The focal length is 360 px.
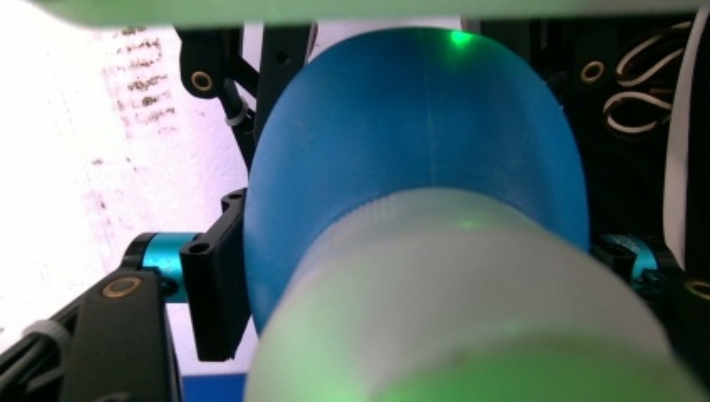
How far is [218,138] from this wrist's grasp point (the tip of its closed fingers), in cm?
17.5

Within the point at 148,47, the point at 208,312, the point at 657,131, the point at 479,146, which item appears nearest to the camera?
the point at 479,146

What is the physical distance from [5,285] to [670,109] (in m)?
0.549

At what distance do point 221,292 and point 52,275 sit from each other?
0.279 m

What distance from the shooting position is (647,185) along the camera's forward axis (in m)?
0.315

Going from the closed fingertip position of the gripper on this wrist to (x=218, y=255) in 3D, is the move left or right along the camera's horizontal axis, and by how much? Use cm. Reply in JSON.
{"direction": "left", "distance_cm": 4.3}

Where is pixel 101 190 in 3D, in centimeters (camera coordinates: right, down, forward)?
(-18.3, -0.8, 26.1)

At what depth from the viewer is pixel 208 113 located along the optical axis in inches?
9.55

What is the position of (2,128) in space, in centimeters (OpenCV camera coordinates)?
(-24.9, -5.1, 25.5)

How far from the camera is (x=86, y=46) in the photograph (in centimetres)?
23.8

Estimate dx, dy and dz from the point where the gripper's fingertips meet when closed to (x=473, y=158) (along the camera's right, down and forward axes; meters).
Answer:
(0.013, -0.016, -0.044)

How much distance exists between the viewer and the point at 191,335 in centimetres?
28.4

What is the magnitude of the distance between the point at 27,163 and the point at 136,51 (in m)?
0.119

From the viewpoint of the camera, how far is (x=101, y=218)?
0.871 feet

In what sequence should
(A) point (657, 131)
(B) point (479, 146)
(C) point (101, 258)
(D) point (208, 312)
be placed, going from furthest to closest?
(A) point (657, 131) → (C) point (101, 258) → (D) point (208, 312) → (B) point (479, 146)

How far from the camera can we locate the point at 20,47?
0.241 m

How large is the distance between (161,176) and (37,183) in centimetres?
9.5

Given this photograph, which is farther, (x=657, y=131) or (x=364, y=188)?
(x=657, y=131)

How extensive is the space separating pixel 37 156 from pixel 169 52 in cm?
12.6

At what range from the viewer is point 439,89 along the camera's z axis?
2.78 inches

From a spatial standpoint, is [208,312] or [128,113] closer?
[208,312]

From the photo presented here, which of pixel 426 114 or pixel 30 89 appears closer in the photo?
pixel 426 114

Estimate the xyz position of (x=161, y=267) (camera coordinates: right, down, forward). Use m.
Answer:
(-0.049, 0.017, 0.091)

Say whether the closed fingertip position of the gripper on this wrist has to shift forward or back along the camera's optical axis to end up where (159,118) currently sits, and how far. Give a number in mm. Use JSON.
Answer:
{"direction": "forward", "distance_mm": 132}

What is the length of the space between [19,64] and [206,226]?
6.45 inches

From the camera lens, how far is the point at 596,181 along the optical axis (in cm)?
33.1

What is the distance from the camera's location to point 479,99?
71 mm
